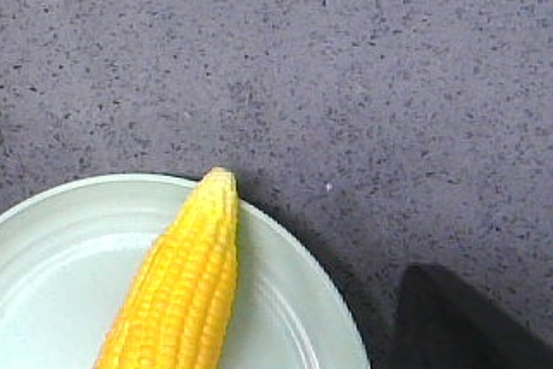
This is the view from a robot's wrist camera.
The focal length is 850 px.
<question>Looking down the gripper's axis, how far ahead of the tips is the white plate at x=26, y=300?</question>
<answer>roughly 0.22 m</answer>
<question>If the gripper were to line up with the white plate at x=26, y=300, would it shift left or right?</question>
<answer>left</answer>
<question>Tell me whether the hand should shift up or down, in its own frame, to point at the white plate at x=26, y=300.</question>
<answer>down</answer>
